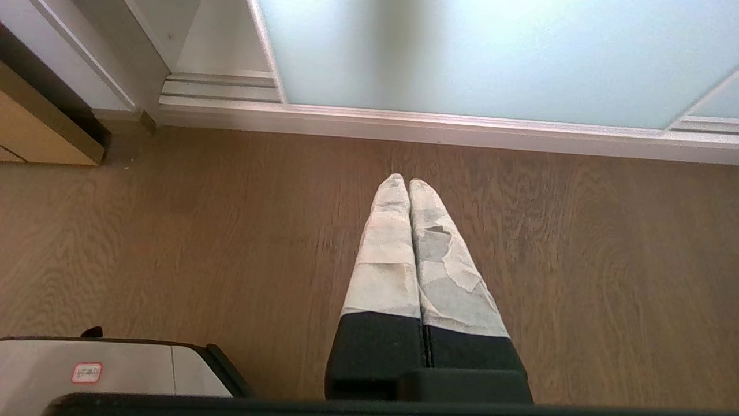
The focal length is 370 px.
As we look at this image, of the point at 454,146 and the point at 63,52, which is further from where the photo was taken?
the point at 454,146

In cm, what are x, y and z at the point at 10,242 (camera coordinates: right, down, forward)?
(-73.0, 7.3, 73.7)

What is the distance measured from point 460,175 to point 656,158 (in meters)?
0.47

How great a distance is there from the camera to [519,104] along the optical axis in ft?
2.45

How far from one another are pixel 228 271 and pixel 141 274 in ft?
0.56

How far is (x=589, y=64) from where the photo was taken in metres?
0.64

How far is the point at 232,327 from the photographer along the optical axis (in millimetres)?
688

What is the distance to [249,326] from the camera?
688mm

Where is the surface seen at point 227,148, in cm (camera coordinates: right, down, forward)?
(-32.7, -13.2, 83.8)

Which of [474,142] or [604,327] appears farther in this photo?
[474,142]

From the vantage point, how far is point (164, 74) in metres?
0.81

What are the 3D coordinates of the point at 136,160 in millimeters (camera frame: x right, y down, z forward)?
(-526, -104, 819)

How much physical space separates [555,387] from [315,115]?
71.2 centimetres

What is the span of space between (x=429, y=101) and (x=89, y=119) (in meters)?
0.74

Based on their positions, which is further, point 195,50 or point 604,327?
point 195,50

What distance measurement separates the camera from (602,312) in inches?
28.60

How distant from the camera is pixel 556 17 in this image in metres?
0.57

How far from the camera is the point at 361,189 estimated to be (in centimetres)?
80.6

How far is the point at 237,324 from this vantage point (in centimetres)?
69.0

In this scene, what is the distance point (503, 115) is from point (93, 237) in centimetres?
88.4

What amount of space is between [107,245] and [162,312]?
0.19m
